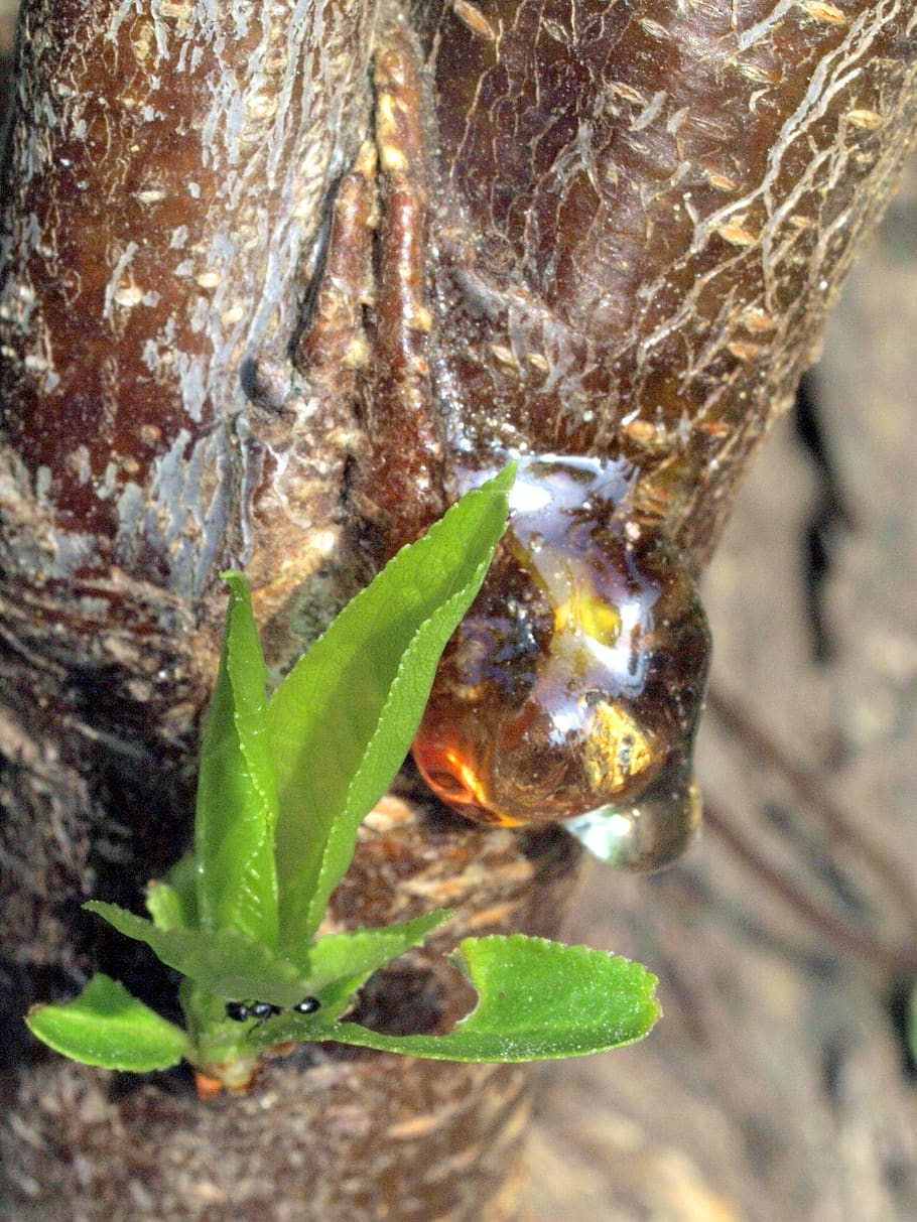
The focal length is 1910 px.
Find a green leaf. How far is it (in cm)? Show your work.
Pixel: (367, 699)
Edge pixels: (282, 941), (510, 468)
Span in the image = sqrt((510 - 282)^2 + (941 - 468)^2) = 525 px
True span ≈ 2.2 cm
Distance from the camera = focal length * true span / span in the image = 1910 * 2.2 / 525 = 8.0 cm
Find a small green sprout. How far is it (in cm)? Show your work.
Pixel: (309, 844)
Edge pixels: (246, 1084), (510, 468)
Span in the image = sqrt((510 - 246)^2 + (1084 - 468)^2) = 670 px
True span ≈ 2.9 cm
Distance from the camera = focal length * true span / span in the image = 1910 * 2.9 / 670 = 8.3 cm
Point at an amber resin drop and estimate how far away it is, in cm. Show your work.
Pixel: (574, 671)
Edge pixels: (578, 458), (608, 854)
Span in the image = sqrt((608 - 578)^2 + (854 - 458)^2) = 397 px
True span ≈ 1.8 cm
Distance from the camera = focal length * true span / span in the image = 1910 * 1.8 / 397 = 8.7 cm
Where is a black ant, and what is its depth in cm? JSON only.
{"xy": [268, 1009], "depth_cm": 8.7}
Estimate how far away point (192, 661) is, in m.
0.089
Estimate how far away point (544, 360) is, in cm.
8.6
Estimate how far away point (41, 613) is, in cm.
9.1
